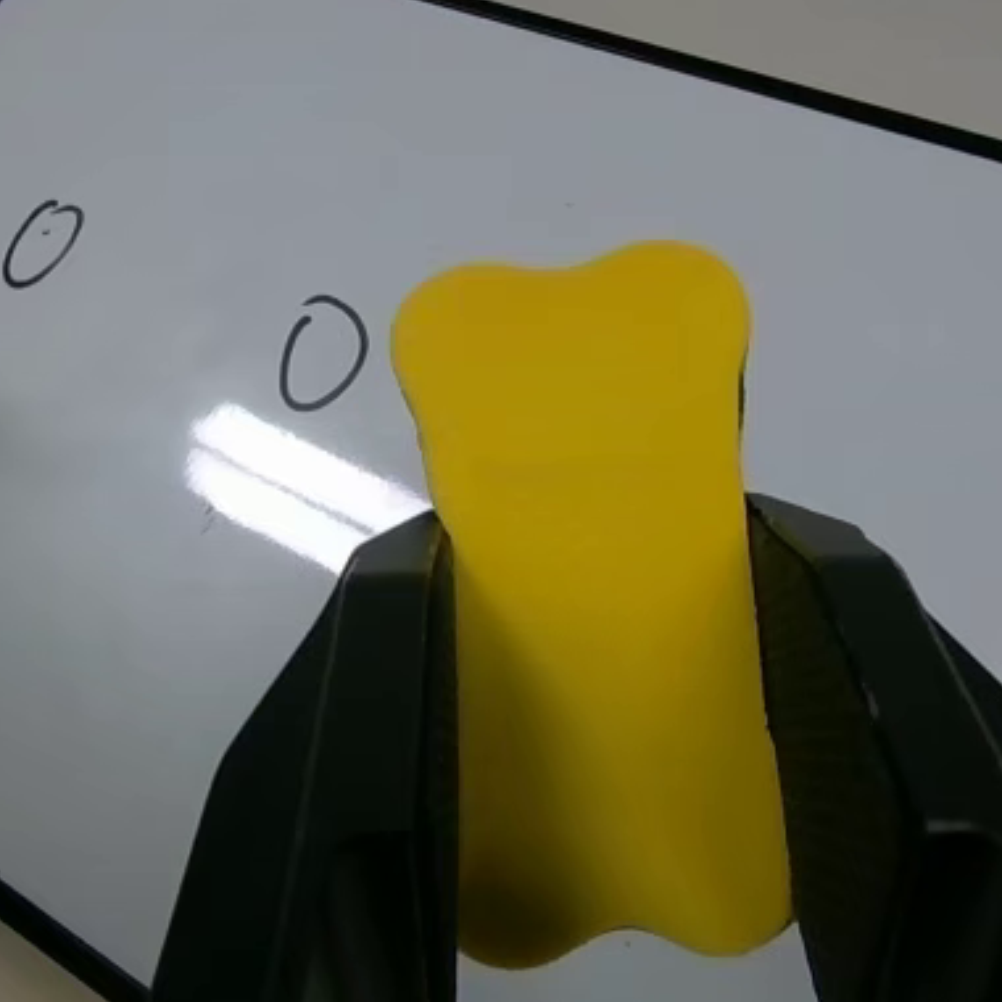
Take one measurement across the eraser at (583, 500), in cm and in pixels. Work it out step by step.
True size ≈ 6.2 cm
Edge pixels: (567, 267), (614, 930)
Size in pixels = √((614 - 567)² + (930 - 267)²) = 665 px
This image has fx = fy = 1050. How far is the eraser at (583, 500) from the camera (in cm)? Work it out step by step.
Distance = focal length · true size / size in pixels = 1050 · 6.2 / 665 = 9.8 cm
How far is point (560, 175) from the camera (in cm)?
21.0
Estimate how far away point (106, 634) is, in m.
0.19
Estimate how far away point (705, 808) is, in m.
0.09
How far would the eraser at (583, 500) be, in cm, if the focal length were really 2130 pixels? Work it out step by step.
Distance = focal length · true size / size in pixels = 2130 · 6.2 / 665 = 19.9 cm
